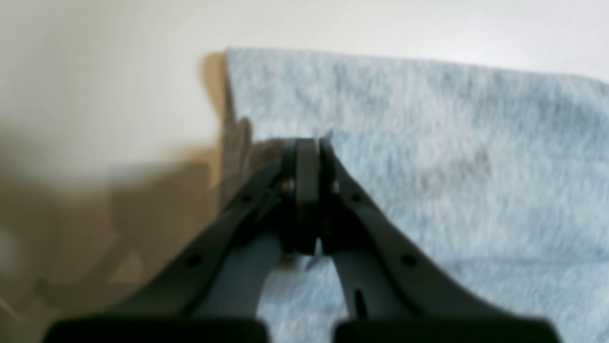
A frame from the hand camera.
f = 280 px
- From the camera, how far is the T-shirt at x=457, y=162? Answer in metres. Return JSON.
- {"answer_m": 0.144}
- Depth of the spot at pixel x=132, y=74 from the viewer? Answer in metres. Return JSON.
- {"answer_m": 0.121}
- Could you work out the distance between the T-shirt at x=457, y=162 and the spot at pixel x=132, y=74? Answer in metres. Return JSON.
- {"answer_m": 0.162}
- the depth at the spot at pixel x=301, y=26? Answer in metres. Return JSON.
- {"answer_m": 0.126}
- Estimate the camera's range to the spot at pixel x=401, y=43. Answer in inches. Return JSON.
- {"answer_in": 5.1}
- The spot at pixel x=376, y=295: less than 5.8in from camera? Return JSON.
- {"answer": true}
